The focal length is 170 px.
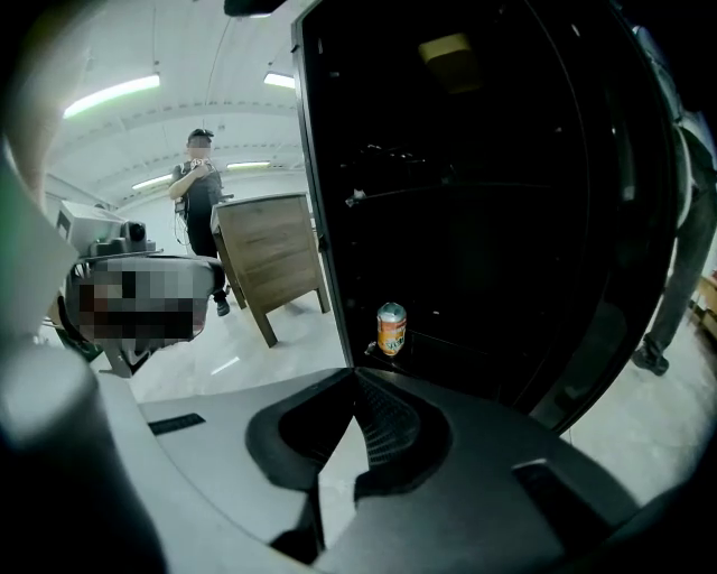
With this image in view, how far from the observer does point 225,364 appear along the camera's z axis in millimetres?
748

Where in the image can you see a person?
[203, 185]

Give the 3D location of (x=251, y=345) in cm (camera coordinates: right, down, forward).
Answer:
(-66.2, 39.8, 90.9)

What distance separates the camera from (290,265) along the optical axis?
931 mm

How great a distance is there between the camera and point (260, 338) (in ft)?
3.22

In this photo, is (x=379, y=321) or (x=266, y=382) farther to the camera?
(x=266, y=382)

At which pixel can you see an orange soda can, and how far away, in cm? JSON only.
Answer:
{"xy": [392, 329], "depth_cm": 36.9}

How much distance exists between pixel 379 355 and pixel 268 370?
0.64 m

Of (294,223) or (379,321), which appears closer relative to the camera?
(379,321)

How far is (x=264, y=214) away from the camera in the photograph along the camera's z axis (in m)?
0.76

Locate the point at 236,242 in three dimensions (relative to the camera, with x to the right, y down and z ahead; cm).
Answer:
(-57.3, -18.6, 68.7)

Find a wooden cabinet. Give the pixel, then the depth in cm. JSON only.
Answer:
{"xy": [268, 251], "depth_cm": 81.5}

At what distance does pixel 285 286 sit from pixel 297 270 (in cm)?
11.9

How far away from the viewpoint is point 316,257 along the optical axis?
3.487 ft

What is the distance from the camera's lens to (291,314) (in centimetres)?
123.6

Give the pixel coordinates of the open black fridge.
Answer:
(494,203)

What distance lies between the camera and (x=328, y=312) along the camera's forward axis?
3.990 feet

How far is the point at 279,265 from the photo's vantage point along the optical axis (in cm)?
88.0

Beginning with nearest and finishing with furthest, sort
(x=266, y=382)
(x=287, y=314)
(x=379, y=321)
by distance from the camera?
(x=379, y=321) < (x=266, y=382) < (x=287, y=314)

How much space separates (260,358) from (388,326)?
2.679 ft

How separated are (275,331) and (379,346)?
884 mm
